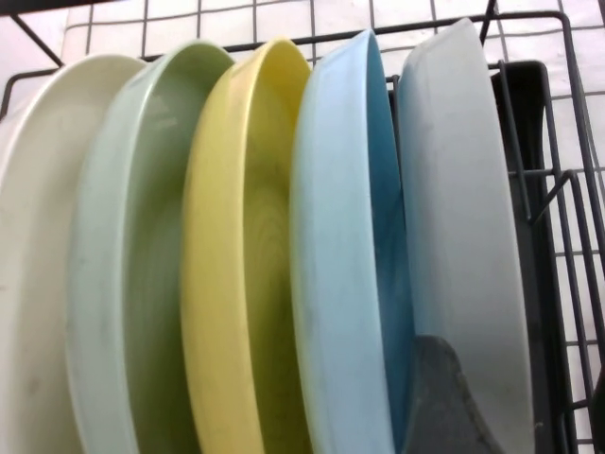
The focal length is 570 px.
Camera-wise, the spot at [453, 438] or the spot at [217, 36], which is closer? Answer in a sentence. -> The spot at [453, 438] is closer.
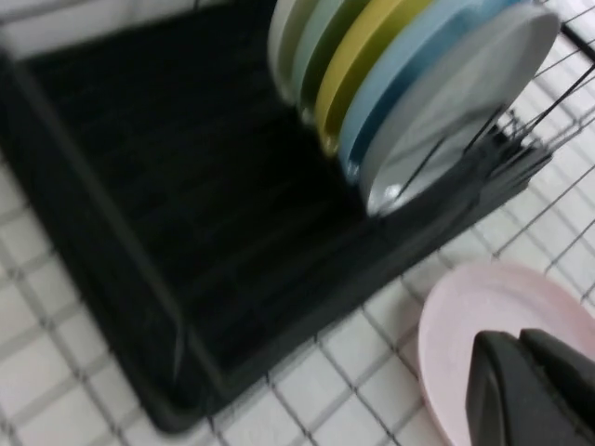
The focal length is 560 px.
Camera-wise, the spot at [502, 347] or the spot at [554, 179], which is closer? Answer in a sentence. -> The spot at [502, 347] is closer.
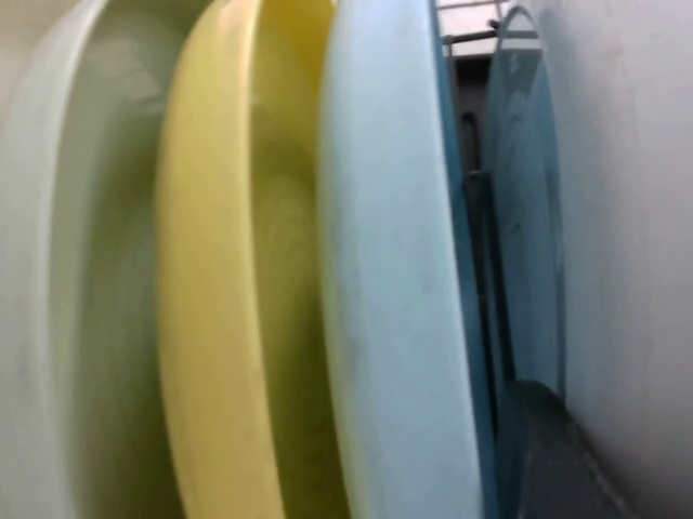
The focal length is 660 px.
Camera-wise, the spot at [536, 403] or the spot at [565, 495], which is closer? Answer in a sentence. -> The spot at [565, 495] is closer.
